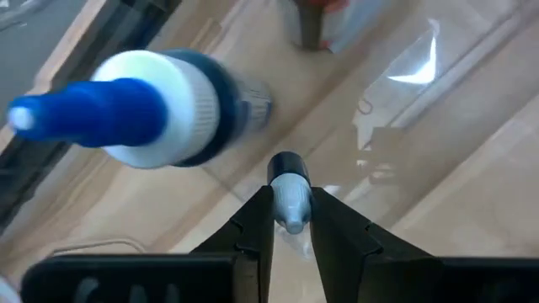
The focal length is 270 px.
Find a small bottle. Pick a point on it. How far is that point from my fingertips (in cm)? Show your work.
Where the fingertips would meet: pixel (297, 202), depth ≈ 11.0 cm
Small bottle: pixel (163, 108), depth ≈ 5.7 cm
Forward = object depth − fingertip depth = 5.7 − 11.0 = -5.3 cm
Right of the fingertips ≈ -3.3 cm
Down from the fingertips ≈ -2.9 cm
Straight-line distance = √(forward² + right² + down²) = √((-5.3)² + (-3.3)² + (-2.9)²) = 6.9 cm
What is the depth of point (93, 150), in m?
0.175
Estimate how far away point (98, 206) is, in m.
0.183
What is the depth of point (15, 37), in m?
0.166
